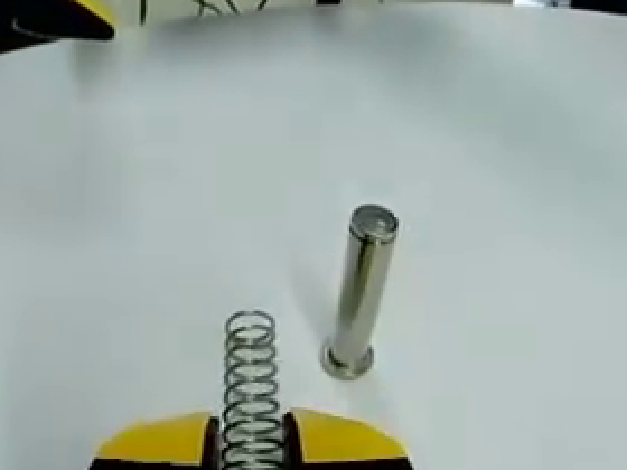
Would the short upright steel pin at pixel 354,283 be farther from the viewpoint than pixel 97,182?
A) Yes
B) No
B
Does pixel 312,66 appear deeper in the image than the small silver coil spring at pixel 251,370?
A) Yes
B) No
A
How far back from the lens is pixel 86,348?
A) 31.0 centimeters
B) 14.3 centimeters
B
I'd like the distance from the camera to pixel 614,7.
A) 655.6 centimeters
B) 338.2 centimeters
B
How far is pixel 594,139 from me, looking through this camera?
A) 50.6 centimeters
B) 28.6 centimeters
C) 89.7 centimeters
B
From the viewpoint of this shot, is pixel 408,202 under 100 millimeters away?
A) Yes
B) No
B
